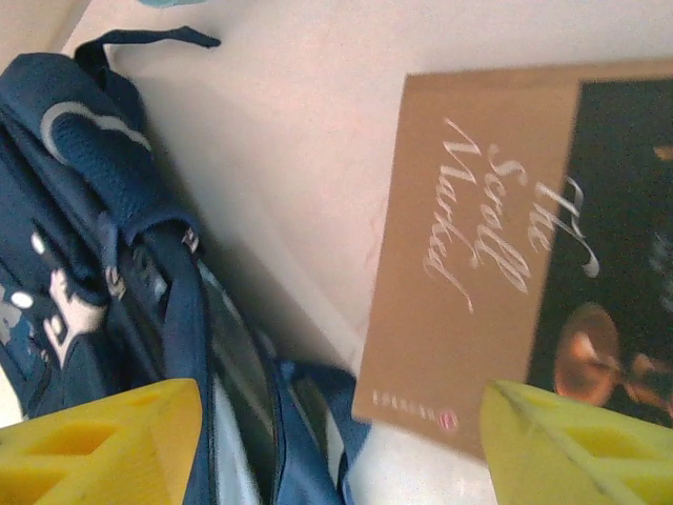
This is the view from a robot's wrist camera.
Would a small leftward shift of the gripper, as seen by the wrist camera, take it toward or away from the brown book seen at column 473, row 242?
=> away from
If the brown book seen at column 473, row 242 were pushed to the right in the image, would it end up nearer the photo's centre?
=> no
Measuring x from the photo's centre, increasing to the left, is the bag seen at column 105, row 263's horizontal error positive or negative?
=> positive
